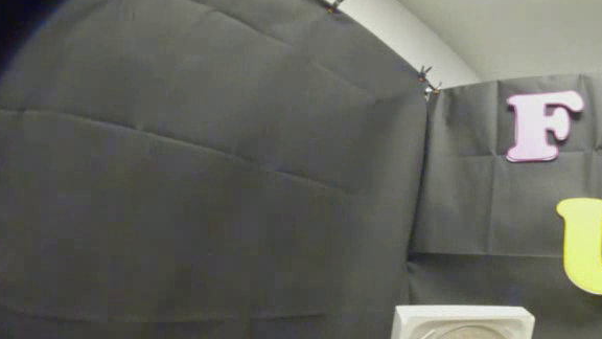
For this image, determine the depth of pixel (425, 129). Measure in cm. 149 centimeters
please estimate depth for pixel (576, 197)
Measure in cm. 80 centimeters
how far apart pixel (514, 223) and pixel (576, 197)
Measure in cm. 24 centimeters
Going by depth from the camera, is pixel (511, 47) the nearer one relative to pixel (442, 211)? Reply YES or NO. NO
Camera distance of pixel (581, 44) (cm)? 190 centimeters
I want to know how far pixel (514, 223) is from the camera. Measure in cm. 93 centimeters
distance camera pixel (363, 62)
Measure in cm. 129 centimeters
